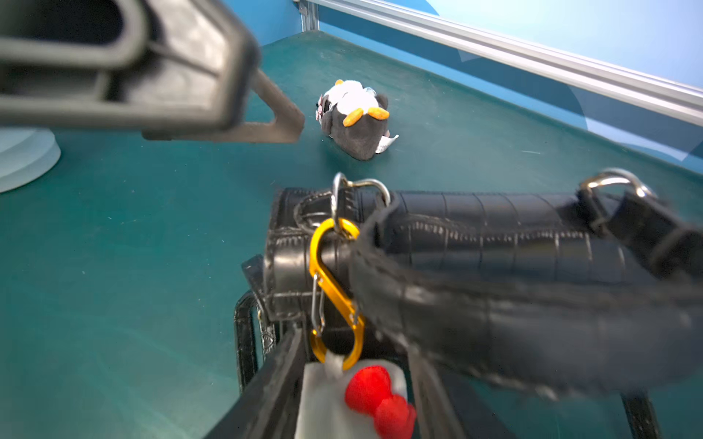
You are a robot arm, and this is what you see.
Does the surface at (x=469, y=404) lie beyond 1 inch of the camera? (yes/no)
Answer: yes
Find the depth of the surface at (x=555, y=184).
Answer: 0.339 meters
